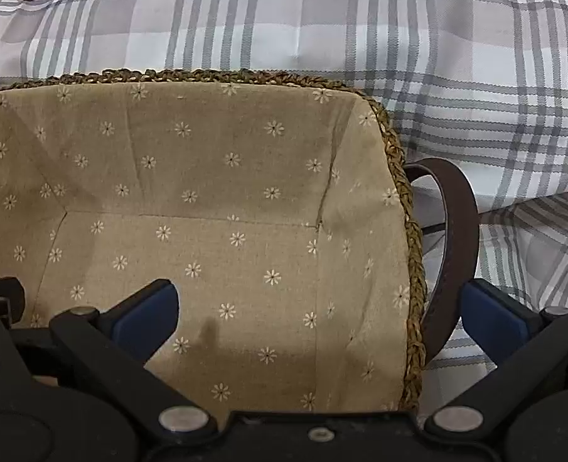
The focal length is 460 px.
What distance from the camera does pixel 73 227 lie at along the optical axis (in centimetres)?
28.8

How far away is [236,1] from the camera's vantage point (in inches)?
8.93

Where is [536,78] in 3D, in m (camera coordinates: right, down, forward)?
(0.132, -0.077, 0.211)

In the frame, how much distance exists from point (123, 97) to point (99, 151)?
0.043 meters

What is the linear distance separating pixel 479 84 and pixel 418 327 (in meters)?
0.133

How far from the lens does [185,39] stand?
0.760 feet

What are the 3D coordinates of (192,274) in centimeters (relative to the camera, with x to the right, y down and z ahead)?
(-5.4, 2.6, 27.2)

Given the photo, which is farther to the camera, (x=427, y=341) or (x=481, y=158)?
(x=481, y=158)

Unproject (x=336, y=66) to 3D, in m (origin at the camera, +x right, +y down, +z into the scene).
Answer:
(0.026, -0.081, 0.224)

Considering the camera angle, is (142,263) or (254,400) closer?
(254,400)

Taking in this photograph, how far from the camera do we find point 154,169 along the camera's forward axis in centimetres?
26.7

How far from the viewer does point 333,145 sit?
243 millimetres

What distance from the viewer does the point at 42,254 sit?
273mm

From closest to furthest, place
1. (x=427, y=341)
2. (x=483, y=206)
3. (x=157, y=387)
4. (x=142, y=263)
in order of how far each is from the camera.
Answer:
(x=157, y=387) → (x=427, y=341) → (x=483, y=206) → (x=142, y=263)

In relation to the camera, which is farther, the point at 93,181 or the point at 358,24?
the point at 93,181

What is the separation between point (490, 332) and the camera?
0.109 m

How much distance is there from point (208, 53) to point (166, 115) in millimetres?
40

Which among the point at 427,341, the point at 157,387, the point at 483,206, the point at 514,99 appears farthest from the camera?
the point at 483,206

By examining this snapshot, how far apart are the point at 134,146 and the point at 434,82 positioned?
16.7 cm

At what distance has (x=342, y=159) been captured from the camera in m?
0.240

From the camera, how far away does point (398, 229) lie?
7.45 inches

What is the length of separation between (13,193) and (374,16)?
22.9cm
